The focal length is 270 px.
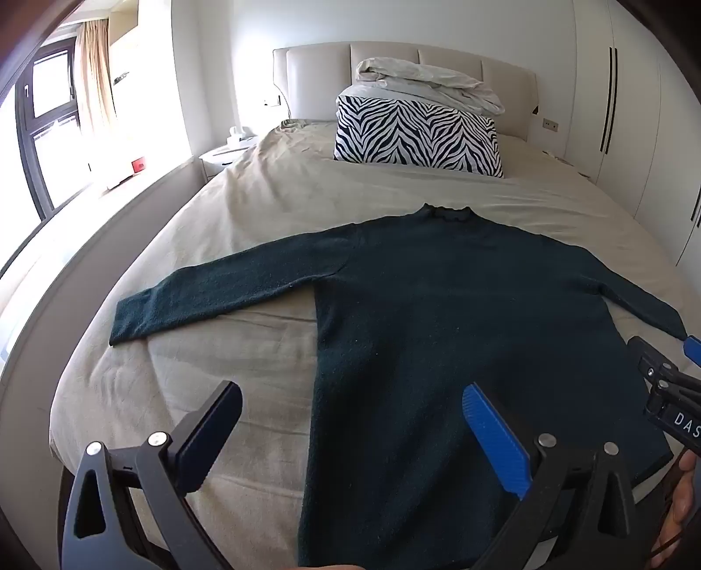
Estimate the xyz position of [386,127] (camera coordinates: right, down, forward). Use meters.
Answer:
(0.100, -0.482, 0.622)

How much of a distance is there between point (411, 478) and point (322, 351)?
0.444 ft

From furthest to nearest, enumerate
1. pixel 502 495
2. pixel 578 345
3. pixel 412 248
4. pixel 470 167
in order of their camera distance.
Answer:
pixel 470 167, pixel 412 248, pixel 578 345, pixel 502 495

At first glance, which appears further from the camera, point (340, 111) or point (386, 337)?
point (340, 111)

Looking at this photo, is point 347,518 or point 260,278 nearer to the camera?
point 347,518

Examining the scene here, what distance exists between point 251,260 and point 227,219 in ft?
0.550

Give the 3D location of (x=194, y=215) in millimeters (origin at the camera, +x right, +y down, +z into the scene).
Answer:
(-320, -181, 466)

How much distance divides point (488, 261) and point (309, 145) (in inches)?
31.25

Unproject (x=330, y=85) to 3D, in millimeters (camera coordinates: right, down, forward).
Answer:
(-110, -1221, 1140)

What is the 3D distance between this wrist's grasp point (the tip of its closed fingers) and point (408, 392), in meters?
0.101

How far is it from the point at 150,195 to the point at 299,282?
122.1cm

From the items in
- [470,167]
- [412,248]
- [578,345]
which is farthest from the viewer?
[470,167]

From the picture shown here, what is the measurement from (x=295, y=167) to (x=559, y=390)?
707 mm

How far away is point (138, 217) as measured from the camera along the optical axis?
0.895 m

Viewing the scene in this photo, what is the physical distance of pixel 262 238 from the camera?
14.88 inches

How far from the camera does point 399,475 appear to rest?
162 mm

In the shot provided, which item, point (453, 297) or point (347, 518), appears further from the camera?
point (453, 297)

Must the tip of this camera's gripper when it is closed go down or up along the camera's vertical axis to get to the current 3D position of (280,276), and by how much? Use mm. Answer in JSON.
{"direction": "up", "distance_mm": 68}

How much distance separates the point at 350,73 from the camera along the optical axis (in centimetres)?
108.6

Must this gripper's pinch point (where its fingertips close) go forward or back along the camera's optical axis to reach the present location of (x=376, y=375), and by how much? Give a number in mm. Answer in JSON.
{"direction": "forward", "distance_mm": 92}

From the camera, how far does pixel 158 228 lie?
1.033 meters

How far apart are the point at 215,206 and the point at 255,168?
242 millimetres

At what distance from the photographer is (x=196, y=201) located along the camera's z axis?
525 millimetres

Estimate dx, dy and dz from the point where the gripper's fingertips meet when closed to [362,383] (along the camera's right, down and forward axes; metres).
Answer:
(0.010, 0.031, 0.087)

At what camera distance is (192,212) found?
1.575 ft

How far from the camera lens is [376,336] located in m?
0.252

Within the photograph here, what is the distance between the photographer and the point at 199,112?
1.240m
